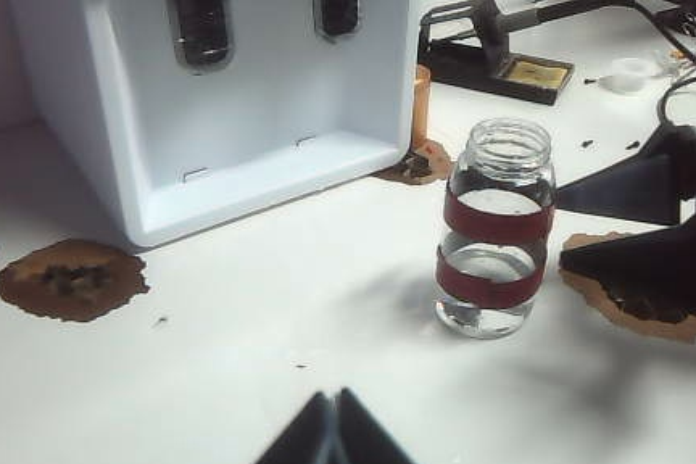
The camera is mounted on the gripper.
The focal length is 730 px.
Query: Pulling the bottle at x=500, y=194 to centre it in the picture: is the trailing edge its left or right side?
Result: Right
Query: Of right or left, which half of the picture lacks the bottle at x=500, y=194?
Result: Left
